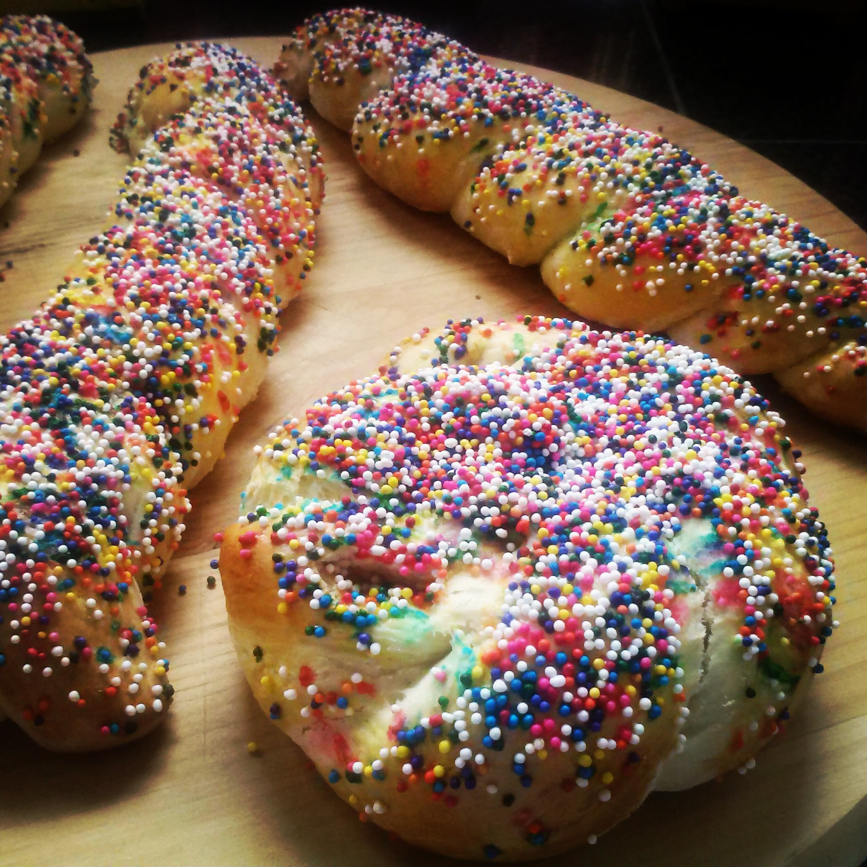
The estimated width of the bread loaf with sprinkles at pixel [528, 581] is 11 centimeters.
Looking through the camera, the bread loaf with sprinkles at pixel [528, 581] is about 24 centimeters away.
